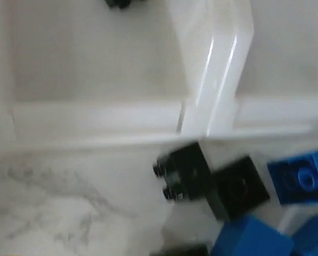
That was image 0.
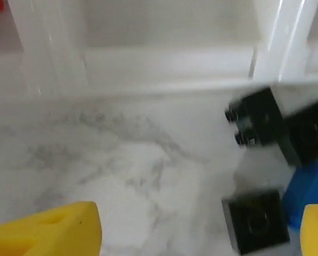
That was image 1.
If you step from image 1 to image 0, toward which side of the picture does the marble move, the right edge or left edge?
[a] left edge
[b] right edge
a
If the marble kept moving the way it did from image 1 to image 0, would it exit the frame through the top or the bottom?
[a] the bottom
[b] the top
a
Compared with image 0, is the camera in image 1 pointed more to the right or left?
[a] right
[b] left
b
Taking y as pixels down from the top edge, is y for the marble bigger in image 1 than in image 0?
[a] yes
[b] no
b
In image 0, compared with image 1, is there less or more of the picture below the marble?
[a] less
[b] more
a
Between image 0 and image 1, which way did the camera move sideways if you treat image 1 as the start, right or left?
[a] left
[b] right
b
